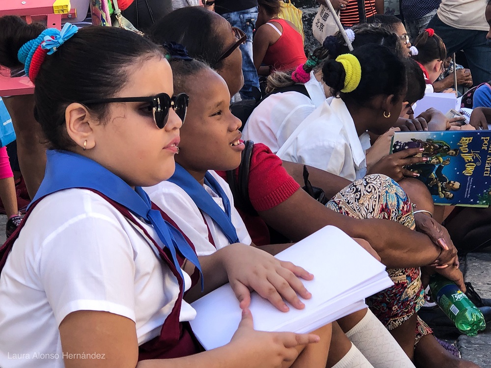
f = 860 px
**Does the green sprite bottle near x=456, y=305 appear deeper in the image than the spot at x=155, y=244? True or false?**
True.

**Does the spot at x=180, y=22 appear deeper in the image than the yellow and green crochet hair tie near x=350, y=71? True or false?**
False.

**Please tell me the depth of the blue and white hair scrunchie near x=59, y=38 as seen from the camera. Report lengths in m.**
The camera sees the blue and white hair scrunchie near x=59, y=38 at a depth of 1.281 metres.

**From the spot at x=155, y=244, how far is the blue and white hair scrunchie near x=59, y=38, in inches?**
A string stretched from the spot at x=155, y=244 to the blue and white hair scrunchie near x=59, y=38 would measure 13.4 inches.

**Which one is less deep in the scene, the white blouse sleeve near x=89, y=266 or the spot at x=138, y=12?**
From the camera's viewpoint, the closer of the white blouse sleeve near x=89, y=266 and the spot at x=138, y=12 is the white blouse sleeve near x=89, y=266.

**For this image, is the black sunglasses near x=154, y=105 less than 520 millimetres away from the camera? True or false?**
False.

